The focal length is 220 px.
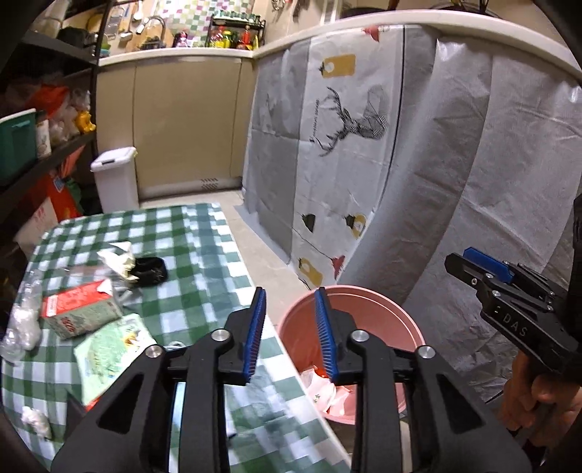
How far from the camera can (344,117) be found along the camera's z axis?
457 mm

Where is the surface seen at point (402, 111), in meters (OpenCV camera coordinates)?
(0.211, -0.239, 0.341)

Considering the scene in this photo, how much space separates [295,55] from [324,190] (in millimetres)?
472

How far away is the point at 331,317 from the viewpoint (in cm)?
9.0

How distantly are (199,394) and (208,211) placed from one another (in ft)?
1.54

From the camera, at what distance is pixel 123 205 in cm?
77.8

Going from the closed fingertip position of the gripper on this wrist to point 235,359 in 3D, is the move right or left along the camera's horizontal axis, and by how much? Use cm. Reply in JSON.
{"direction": "left", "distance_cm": 1.9}

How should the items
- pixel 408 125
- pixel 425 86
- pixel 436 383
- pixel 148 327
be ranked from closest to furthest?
pixel 436 383 → pixel 148 327 → pixel 425 86 → pixel 408 125

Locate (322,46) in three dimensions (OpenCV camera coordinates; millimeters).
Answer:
(81, -504, 428)

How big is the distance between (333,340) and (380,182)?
1.376 feet

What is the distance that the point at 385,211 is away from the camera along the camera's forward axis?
38.0 cm

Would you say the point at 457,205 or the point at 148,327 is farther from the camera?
the point at 457,205

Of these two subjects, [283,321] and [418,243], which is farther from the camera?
[418,243]

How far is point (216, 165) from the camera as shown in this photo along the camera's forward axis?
3.804 feet

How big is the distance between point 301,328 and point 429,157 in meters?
0.37

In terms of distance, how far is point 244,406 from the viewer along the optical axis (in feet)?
0.57

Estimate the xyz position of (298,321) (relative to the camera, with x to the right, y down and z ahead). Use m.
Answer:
(0.012, 0.144, 0.366)

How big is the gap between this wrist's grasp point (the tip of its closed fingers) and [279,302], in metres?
0.59

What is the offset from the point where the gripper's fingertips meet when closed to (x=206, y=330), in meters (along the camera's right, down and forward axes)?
(-0.104, 0.079, 0.112)

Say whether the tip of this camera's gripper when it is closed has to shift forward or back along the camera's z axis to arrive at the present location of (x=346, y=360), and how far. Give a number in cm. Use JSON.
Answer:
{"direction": "back", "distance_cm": 6.4}

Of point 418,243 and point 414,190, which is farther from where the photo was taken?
point 418,243

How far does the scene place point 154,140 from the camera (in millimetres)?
897

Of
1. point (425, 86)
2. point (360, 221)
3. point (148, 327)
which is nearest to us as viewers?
point (148, 327)

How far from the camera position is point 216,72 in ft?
2.77

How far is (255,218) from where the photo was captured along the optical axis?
41.63 inches

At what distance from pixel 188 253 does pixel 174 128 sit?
905 mm

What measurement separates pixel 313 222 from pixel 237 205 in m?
0.63
